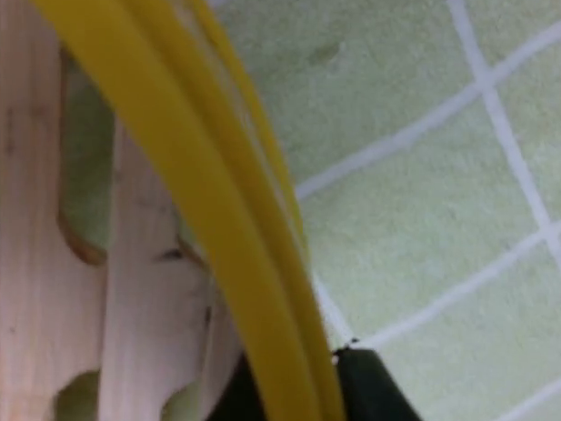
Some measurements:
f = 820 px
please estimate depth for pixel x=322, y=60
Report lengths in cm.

Roughly 14.0 cm

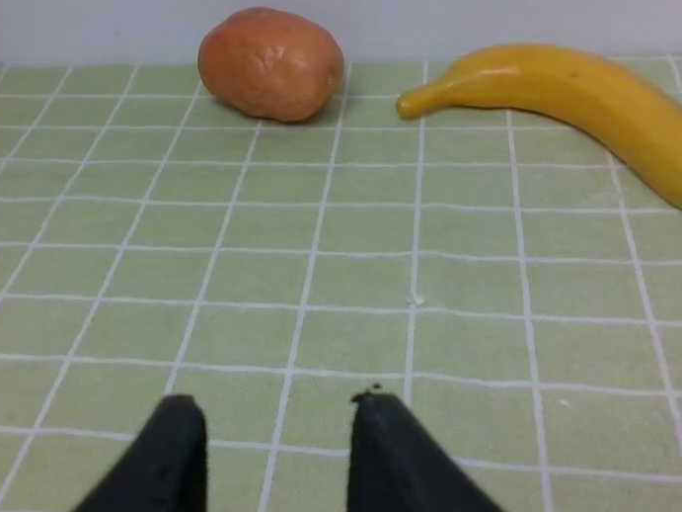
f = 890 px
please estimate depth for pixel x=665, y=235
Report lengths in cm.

Roughly 41.5 cm

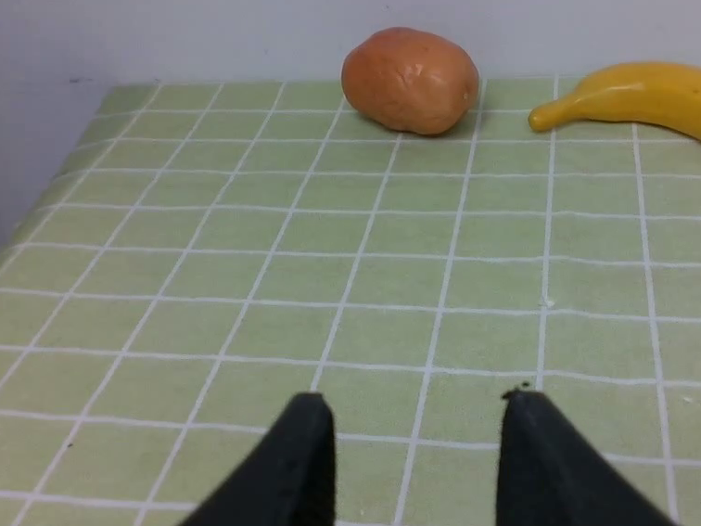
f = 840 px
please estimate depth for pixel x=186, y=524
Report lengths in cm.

Roughly 8.3 cm

